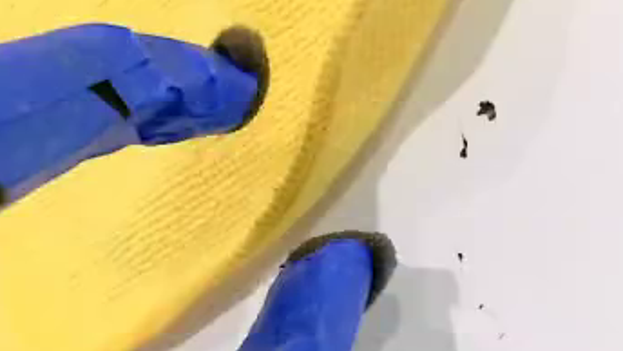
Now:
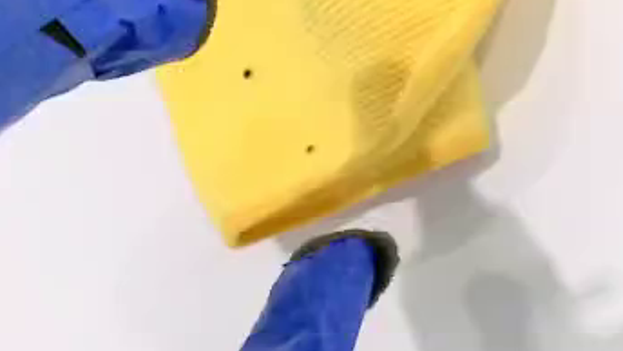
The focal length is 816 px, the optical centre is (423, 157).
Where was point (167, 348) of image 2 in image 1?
out of view
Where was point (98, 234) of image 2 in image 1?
out of view
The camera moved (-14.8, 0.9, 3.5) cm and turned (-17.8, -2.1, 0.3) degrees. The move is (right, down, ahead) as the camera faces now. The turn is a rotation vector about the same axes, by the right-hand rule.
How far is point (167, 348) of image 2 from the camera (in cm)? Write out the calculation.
In image 1: out of view, so can't triangulate
Depth by eye ≈ 27.8 cm
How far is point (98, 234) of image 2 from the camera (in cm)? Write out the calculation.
In image 1: out of view, so can't triangulate
Depth by eye ≈ 28.0 cm
